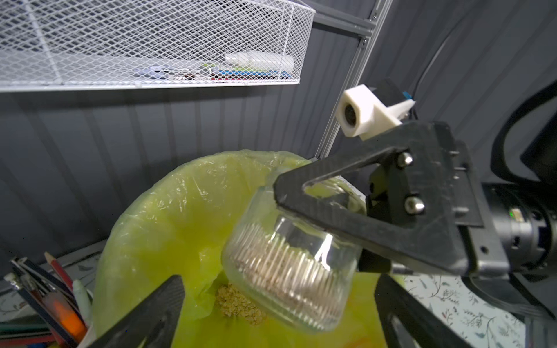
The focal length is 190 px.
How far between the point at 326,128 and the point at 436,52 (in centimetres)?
38.3

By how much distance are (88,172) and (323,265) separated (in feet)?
1.473

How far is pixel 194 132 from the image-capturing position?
44.0 cm

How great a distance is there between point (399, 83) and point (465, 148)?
0.620 metres

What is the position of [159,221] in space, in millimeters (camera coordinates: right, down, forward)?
(-120, 45, 197)

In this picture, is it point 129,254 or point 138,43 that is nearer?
point 129,254

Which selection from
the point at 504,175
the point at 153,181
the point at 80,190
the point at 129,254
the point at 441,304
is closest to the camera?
the point at 504,175

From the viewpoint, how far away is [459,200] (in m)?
0.086

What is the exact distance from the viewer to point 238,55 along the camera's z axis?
33.1 centimetres

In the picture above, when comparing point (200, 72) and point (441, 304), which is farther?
point (441, 304)

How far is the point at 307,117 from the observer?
0.672m

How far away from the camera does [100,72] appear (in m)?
0.195

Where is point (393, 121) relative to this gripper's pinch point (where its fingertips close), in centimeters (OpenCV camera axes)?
(8.8, -8.8, 5.5)

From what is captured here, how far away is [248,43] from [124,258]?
336 mm

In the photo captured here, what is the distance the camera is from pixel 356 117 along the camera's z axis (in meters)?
0.157

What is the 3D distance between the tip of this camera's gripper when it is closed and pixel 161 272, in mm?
149

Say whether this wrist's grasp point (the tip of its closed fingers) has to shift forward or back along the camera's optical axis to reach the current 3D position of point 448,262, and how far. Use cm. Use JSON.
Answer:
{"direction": "back", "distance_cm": 2.5}

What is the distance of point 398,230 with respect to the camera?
0.077 meters

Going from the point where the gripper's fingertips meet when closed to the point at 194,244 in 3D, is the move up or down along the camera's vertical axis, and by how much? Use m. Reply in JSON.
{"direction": "down", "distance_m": 0.033}

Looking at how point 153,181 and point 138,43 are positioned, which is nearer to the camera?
point 138,43

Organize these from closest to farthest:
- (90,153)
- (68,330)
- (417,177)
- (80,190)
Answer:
1. (417,177)
2. (68,330)
3. (90,153)
4. (80,190)

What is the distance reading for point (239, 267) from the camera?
91 millimetres

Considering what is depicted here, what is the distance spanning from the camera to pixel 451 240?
72 mm

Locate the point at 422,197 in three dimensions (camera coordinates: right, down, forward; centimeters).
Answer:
(5.8, 0.9, 7.9)

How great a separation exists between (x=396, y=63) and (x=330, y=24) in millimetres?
255

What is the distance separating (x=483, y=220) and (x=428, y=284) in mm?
596

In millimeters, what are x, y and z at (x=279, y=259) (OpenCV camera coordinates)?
(1, 37, 89)
